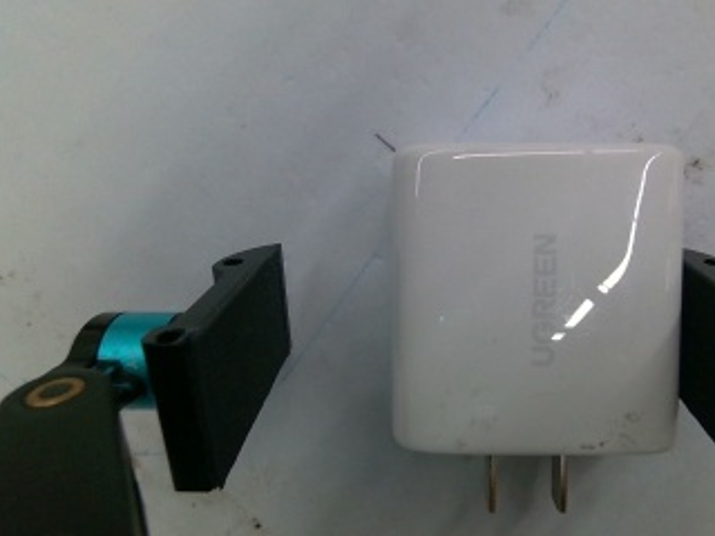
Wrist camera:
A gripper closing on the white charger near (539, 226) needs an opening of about 4.3 cm.
